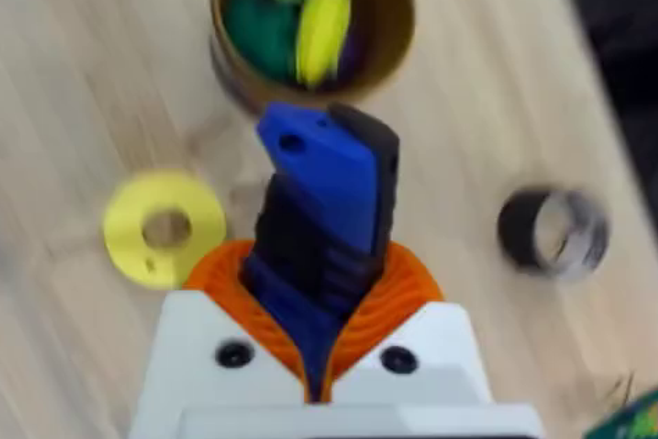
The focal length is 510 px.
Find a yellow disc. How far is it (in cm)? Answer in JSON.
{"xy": [161, 191], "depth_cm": 38.3}
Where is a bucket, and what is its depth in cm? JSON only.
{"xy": [383, 11], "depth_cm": 38.0}
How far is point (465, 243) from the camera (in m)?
0.484
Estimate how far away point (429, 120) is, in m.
0.469
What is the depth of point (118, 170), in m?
0.388
